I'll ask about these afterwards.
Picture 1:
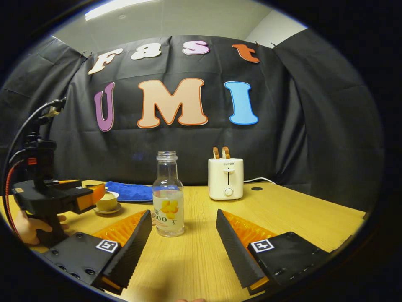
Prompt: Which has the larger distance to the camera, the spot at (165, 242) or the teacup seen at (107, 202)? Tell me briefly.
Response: The more distant is the teacup seen at (107, 202).

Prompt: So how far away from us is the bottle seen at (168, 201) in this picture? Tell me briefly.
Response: 0.216 m from the camera.

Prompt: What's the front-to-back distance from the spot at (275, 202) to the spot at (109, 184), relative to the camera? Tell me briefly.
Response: 0.109 m farther.

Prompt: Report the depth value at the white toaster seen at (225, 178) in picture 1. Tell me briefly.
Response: Around 0.445 m.

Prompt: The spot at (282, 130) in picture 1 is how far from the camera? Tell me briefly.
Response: Approximately 0.697 m.

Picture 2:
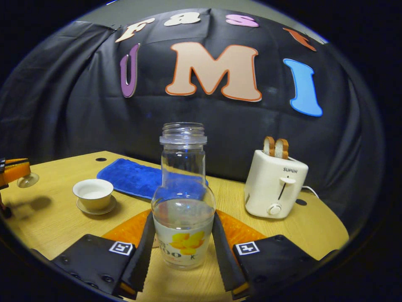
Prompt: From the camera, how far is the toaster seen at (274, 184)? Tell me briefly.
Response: 0.253 m from the camera.

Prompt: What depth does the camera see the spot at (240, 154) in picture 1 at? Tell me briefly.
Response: Depth: 0.687 m.

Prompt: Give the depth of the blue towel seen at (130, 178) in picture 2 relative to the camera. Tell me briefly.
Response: It's roughly 0.349 m from the lens.

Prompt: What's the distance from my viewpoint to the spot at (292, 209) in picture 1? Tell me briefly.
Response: Estimated at 0.301 m.

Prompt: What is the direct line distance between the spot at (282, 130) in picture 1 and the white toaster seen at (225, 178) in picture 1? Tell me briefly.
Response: About 0.548 m.

